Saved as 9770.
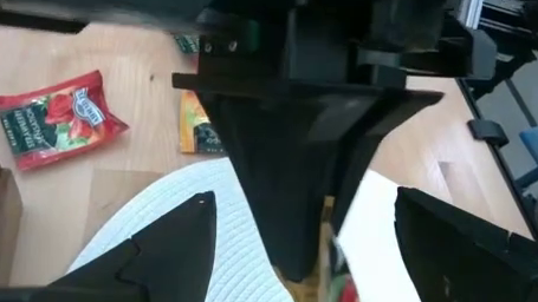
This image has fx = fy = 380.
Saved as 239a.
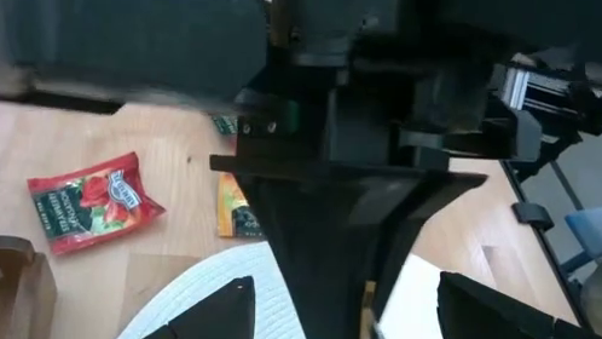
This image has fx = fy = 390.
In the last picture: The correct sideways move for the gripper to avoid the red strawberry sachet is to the right.
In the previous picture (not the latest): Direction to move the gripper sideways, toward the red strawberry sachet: left.
